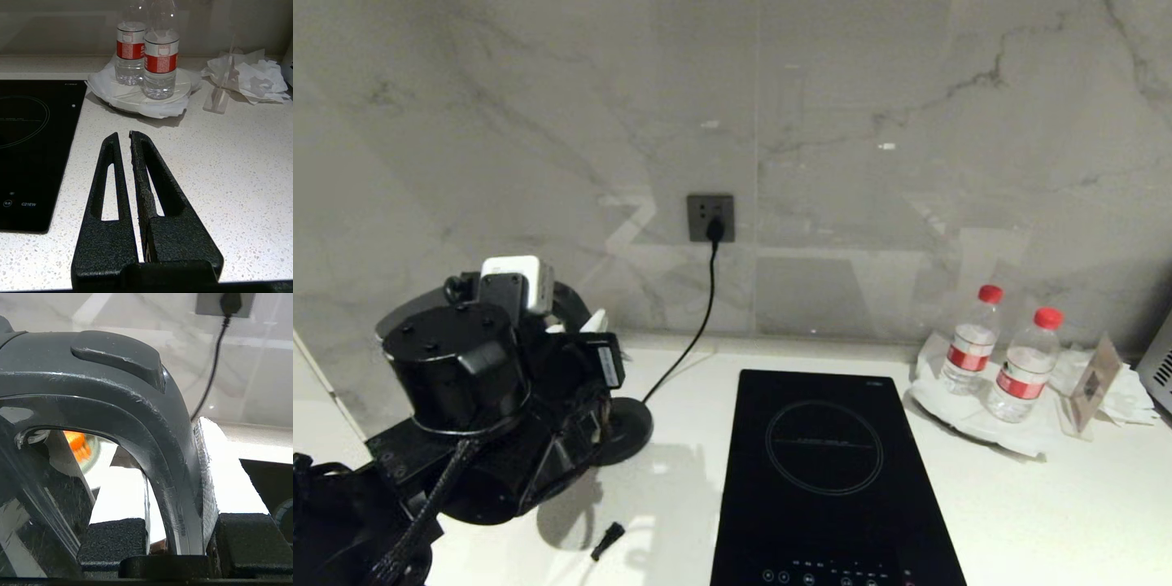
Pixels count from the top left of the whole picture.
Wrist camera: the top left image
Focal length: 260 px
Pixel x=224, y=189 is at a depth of 0.42 m.
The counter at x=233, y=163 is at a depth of 0.46 m.
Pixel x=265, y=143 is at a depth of 0.51 m.
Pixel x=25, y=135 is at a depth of 0.47 m.
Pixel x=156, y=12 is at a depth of 0.45 m.
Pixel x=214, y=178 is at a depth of 0.43 m.
